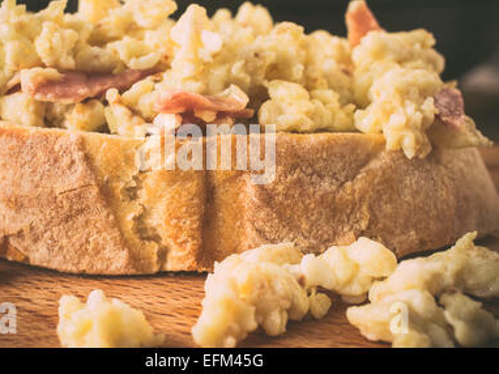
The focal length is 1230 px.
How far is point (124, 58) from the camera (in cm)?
27.7
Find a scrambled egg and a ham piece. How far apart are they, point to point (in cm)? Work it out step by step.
Scrambled egg: at (284, 288), depth ≈ 23.8 cm
Ham piece: at (79, 85), depth ≈ 27.1 cm
Gap across the image ≈ 5.9 cm
Depth gap = 27.1 - 23.8 = 3.3 cm
Distance = √(gap across the image² + depth gap²) = √(5.9² + 3.3²) = 6.8 cm
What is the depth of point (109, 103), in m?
0.274
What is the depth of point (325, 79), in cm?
28.8
